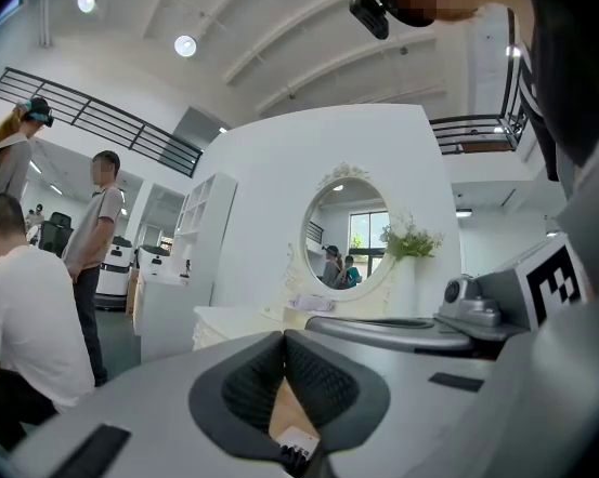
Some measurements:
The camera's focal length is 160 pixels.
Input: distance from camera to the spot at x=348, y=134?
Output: 973 millimeters
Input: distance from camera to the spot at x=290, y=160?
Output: 1223 millimeters
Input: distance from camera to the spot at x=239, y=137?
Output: 2093 millimeters
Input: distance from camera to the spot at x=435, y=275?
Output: 538 millimeters
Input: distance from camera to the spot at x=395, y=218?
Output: 521 millimeters
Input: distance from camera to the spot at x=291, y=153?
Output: 1246 millimeters
